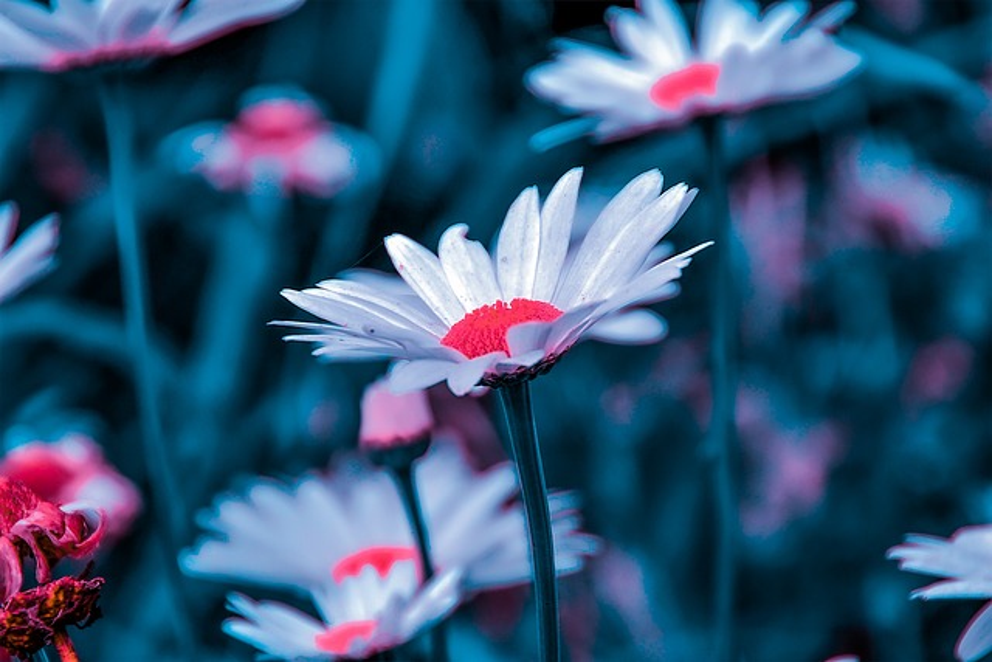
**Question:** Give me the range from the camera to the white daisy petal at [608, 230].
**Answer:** It's roughly 23.9 cm from the lens.

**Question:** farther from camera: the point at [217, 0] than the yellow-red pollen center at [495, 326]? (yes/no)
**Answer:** yes

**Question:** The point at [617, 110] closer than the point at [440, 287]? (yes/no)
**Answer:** no

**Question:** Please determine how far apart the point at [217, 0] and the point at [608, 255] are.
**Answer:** Roughly 10.6 cm.

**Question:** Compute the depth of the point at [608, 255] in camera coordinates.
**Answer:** 23.6 cm.

